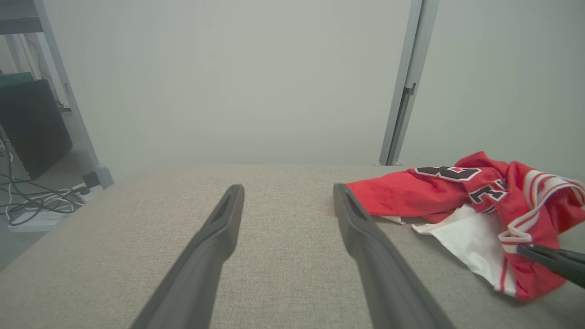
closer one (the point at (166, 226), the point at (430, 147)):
the point at (166, 226)
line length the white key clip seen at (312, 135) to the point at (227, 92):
not visible
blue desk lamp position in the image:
not in view
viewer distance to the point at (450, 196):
26.3 centimetres
